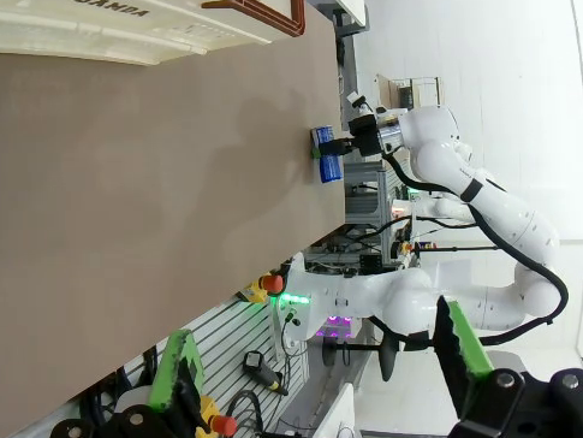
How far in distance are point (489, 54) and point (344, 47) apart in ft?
5.134

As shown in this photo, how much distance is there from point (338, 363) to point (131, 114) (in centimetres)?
390.5

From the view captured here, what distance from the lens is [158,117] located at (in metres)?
0.523

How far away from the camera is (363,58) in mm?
4458

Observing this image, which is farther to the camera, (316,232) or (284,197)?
(316,232)

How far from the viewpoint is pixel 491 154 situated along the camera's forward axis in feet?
13.370

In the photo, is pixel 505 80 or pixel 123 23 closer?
pixel 123 23

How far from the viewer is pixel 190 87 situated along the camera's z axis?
580mm

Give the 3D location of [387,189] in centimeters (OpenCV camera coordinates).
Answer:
(65.3, -20.0, 290.8)

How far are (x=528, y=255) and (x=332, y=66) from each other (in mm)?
713

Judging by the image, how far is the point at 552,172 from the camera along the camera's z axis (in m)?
3.817

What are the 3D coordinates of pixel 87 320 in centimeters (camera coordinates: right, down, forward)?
(-21.7, 10.8, 42.0)

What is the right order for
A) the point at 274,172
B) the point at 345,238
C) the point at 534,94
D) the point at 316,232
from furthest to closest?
the point at 534,94, the point at 345,238, the point at 316,232, the point at 274,172

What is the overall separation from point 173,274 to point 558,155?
170.11 inches

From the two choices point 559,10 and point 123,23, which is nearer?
point 123,23

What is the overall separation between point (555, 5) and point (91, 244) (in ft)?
15.312

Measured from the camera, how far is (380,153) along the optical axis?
3.228 feet

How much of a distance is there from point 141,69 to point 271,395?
3.025ft

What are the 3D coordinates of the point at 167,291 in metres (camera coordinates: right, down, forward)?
(-0.161, 0.095, 0.546)

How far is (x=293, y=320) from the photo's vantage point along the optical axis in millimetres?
1155

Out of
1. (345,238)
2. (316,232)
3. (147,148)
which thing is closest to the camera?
(147,148)

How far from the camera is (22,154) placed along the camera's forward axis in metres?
0.344

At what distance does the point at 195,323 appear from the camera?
0.831 metres
